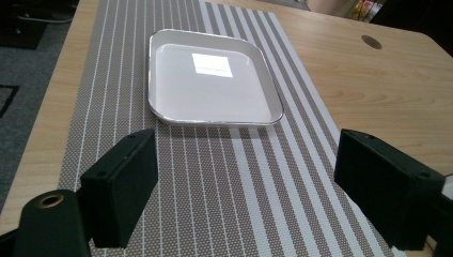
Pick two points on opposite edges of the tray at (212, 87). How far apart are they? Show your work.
Real size ≈ 15.1 cm
Opposite edges: (149, 77), (273, 80)
Size in pixels = √((273 - 149)² + (80 - 77)²) = 124 px
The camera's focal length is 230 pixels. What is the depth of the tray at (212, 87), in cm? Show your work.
Distance from the camera = focal length · real size / size in pixels = 230 · 15.1 / 124 = 28.0 cm
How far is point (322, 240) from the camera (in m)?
0.208
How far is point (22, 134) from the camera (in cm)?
83.4
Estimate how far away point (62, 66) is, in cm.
24.5
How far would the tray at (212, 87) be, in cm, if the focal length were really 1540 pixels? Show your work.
Distance from the camera = focal length · real size / size in pixels = 1540 · 15.1 / 124 = 187.5 cm
